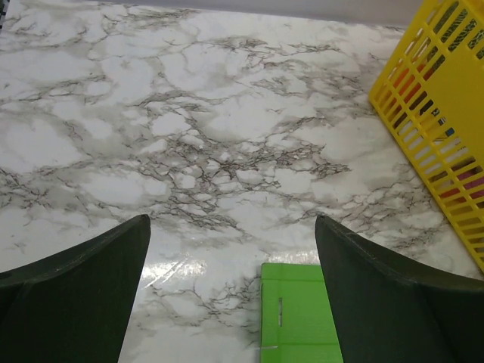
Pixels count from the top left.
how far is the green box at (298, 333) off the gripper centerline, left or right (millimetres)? That's 75 millimetres right.
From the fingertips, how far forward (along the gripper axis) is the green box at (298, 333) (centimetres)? Looks like 1.4 centimetres.
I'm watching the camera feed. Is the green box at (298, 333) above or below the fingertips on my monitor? The green box at (298, 333) appears below the fingertips in the 2D image.
